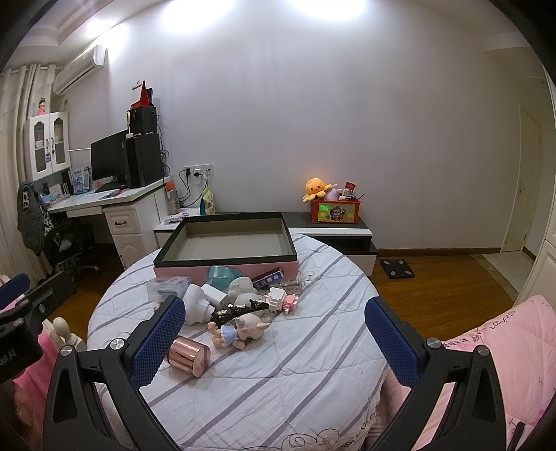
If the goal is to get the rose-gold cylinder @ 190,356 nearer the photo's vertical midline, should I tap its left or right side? left
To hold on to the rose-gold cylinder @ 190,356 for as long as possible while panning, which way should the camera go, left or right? left
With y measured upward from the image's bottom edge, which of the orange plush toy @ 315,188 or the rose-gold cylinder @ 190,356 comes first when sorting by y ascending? the rose-gold cylinder
